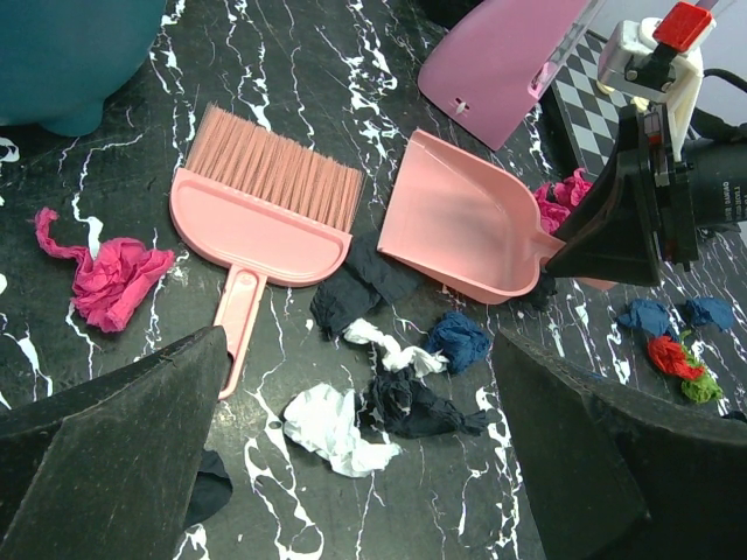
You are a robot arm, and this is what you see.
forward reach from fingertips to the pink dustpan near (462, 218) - 8.4 inches
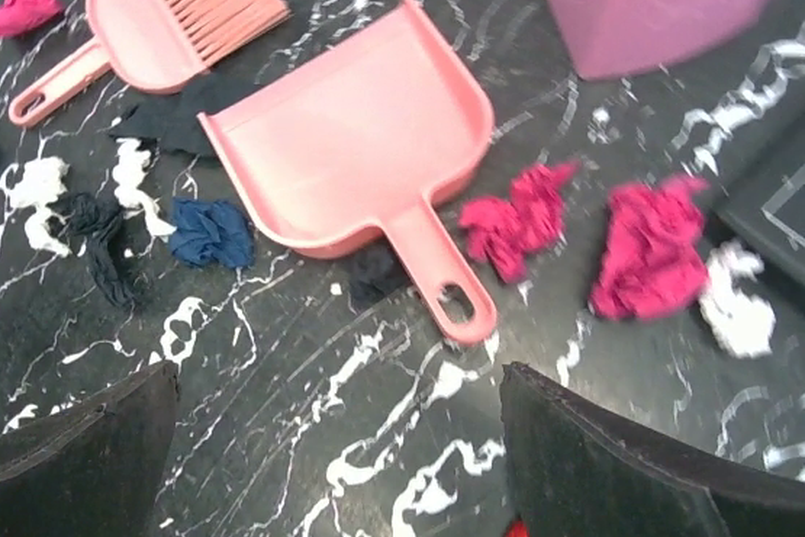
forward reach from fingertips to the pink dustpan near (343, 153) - 7.9 inches
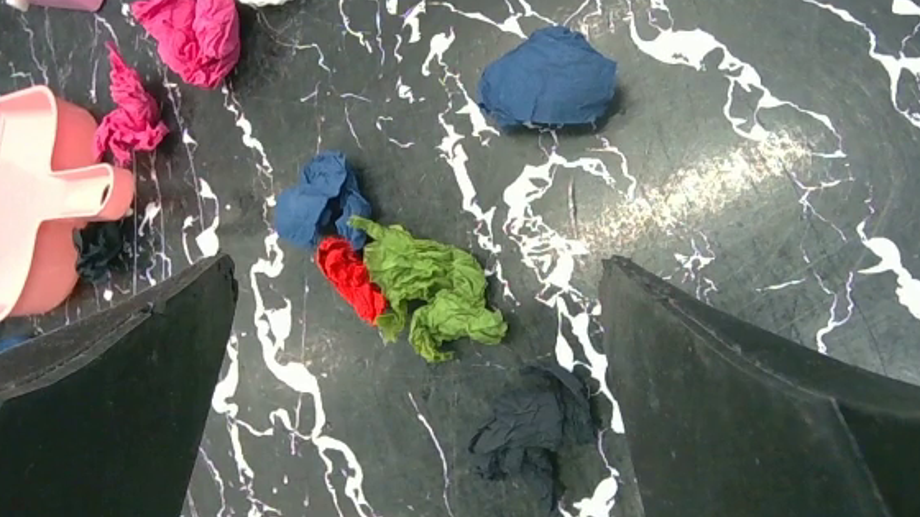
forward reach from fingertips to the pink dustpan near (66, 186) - 5.6 inches
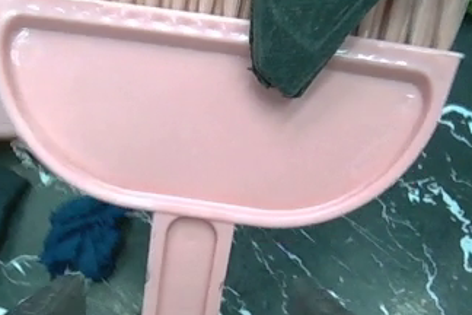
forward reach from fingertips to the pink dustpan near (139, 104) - 1.5 inches
